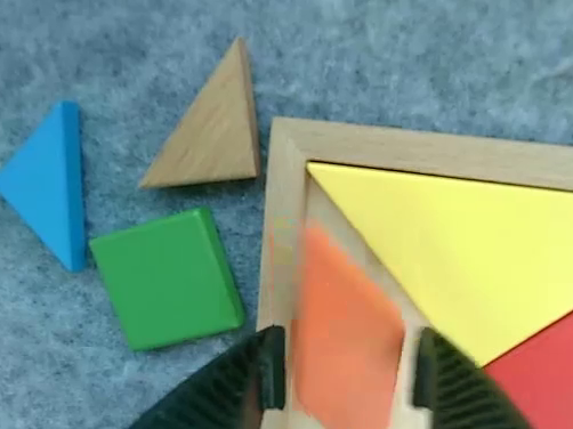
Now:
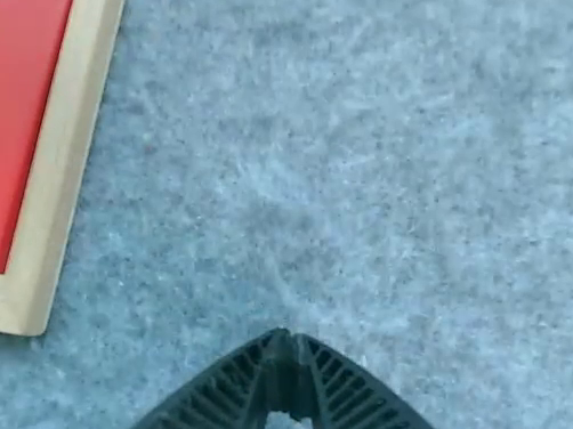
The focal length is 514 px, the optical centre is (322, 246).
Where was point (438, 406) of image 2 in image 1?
out of view
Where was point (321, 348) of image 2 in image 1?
on the gripper
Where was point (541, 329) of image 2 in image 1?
out of view
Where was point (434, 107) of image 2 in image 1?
out of view
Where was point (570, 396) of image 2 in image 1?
out of view
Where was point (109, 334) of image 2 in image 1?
out of view
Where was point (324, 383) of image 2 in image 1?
on the gripper
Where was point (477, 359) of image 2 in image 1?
out of view
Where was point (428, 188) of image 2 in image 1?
out of view
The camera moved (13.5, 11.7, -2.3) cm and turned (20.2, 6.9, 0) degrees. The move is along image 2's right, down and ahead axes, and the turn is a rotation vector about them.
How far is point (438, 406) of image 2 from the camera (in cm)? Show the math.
Match in image 1: out of view, so can't triangulate
Depth ≈ 13.0 cm
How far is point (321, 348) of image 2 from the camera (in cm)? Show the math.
Match in image 1: it moves with the camera, so can't triangulate
Depth ≈ 11.6 cm
